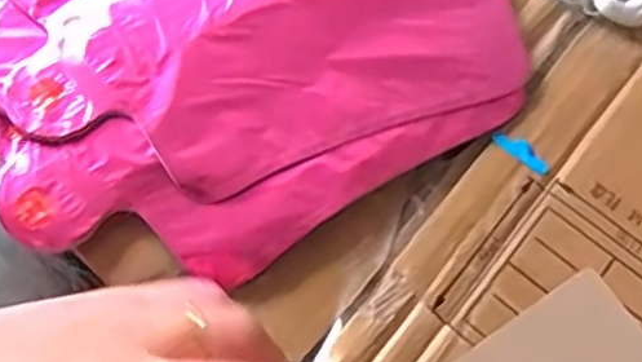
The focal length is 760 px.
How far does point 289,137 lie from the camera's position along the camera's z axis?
1.059 feet

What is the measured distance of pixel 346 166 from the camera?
32.3 cm

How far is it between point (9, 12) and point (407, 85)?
18.3cm

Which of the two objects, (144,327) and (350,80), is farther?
(350,80)

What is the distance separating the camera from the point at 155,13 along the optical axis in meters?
0.335

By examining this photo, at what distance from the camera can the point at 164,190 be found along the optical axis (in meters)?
0.308

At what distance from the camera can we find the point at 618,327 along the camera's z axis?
314 mm

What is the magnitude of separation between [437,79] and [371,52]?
32 millimetres

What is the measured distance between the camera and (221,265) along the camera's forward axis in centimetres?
30.6

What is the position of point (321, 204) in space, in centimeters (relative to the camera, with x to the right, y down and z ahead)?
(-0.1, 0.9, 31.7)

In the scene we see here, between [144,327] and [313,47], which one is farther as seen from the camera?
[313,47]

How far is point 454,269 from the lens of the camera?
319 millimetres

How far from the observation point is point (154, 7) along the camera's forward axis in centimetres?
33.7

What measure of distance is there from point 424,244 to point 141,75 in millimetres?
139

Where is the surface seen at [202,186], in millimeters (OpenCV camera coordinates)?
(-49, 2, 310)

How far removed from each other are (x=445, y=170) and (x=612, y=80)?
0.092 m

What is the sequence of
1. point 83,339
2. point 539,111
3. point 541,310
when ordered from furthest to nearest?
point 539,111
point 541,310
point 83,339

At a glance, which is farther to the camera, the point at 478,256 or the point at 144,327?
the point at 478,256

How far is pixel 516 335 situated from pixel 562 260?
0.133 feet

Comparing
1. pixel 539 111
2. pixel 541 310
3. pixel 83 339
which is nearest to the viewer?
pixel 83 339

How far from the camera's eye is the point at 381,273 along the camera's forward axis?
0.318m

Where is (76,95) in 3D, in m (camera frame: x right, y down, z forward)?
(-0.104, -0.036, 0.313)
